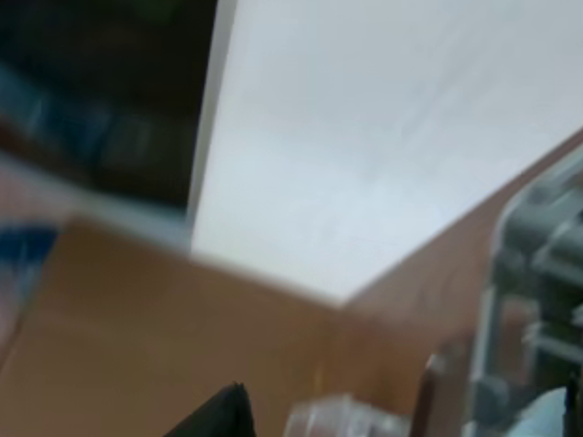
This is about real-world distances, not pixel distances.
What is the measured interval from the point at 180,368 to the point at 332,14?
36.16 inches

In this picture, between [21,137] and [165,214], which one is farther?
[165,214]

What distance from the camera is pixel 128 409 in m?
1.242

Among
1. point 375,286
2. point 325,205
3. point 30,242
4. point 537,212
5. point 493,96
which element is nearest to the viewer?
point 537,212

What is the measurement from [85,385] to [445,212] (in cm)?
79.9

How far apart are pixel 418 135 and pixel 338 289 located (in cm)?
66.8

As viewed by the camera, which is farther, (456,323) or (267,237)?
(267,237)

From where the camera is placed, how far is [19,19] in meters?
0.857

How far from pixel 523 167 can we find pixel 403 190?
185 millimetres

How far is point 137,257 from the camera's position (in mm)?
1339

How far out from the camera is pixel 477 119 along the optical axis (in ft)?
2.000

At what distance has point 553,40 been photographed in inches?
18.78

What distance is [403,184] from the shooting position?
0.792 m

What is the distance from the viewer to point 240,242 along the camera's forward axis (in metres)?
1.229

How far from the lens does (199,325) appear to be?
131.9 cm

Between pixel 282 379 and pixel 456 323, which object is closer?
pixel 456 323

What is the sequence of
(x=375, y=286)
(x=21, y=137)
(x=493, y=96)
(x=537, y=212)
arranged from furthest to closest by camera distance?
(x=21, y=137), (x=375, y=286), (x=493, y=96), (x=537, y=212)

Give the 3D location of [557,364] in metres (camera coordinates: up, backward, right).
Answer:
(-0.104, -0.406, 0.187)

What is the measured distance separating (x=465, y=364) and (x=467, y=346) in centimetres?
2.1

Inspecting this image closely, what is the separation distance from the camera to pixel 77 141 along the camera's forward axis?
1140 millimetres

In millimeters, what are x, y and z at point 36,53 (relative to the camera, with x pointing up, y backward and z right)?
(232, -918, -350)

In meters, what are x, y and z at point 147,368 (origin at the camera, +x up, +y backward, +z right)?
(-0.297, -1.274, -0.278)

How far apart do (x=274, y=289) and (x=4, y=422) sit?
549 mm
